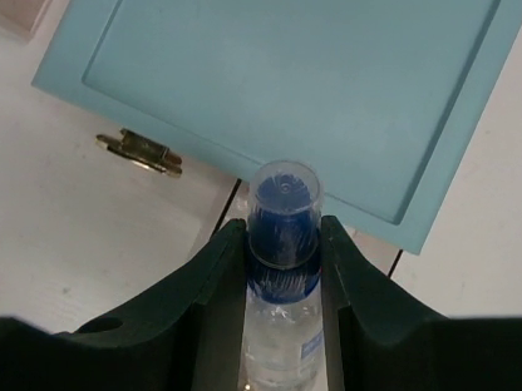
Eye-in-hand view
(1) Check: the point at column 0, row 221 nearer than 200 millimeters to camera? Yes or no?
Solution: No.
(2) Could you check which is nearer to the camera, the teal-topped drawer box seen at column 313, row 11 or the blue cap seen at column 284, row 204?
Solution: Looks like the blue cap.
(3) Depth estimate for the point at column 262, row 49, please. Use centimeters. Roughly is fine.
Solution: Estimated at 19 centimeters.
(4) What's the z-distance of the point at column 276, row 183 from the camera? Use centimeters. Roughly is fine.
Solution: Estimated at 13 centimeters.
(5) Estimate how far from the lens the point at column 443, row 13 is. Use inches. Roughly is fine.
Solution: That's 8 inches.
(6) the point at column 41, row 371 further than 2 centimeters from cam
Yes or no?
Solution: Yes.
